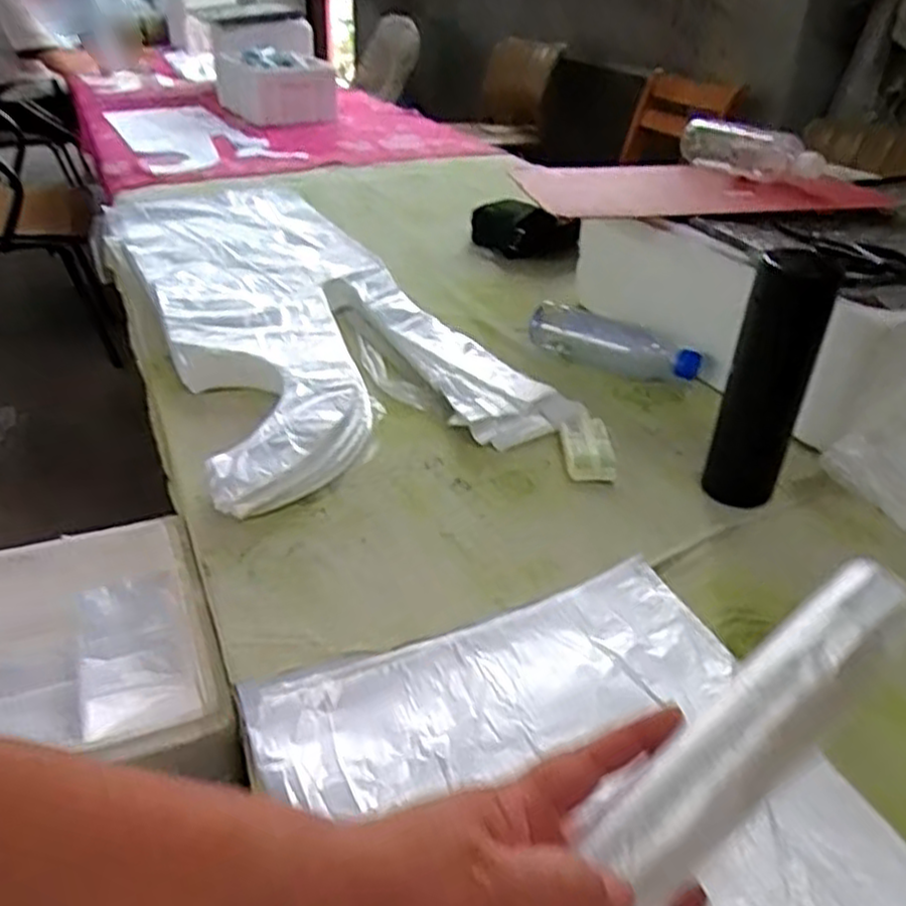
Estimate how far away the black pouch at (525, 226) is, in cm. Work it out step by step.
Edges: (471, 215), (576, 246)
True size: about 18.6 cm
Size in the image = sqrt((576 - 471)^2 + (246 - 215)^2) = 109 px
Focal length: about 760 px
Depth = focal length * true size / size in the image = 760 * 18.6 / 109 = 129.7 cm
